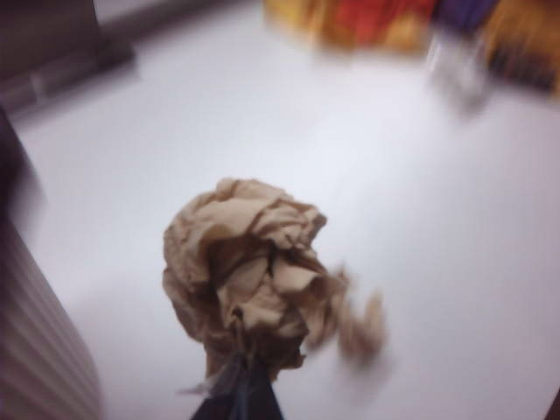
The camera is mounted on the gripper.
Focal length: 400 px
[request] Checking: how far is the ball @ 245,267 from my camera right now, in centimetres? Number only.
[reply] 9.8
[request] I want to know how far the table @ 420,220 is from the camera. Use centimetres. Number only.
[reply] 42.2
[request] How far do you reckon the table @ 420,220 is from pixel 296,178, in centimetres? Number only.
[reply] 14.0
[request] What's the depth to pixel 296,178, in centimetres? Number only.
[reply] 44.0
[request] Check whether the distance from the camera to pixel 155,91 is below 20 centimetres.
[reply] no
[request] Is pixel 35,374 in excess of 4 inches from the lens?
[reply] yes
